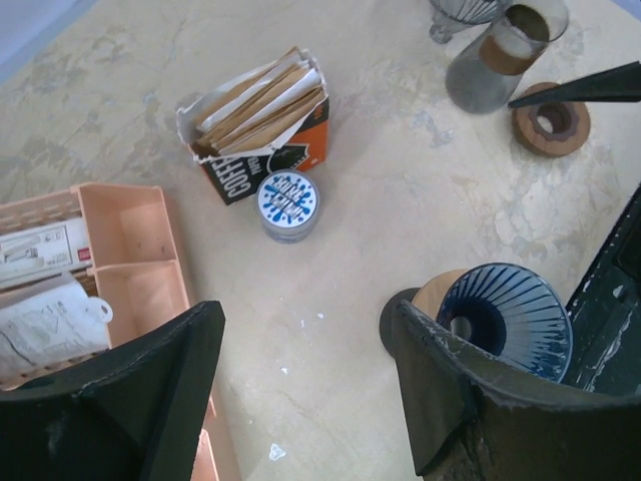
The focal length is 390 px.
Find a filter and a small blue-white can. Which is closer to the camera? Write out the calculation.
Filter: at (504, 308), depth ≈ 30.7 cm
Small blue-white can: at (287, 197), depth ≈ 39.7 cm
Depths: 30.7 < 39.7
Closer: filter
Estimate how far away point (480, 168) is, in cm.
49.8
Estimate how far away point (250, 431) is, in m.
0.416
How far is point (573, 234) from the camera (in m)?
0.493
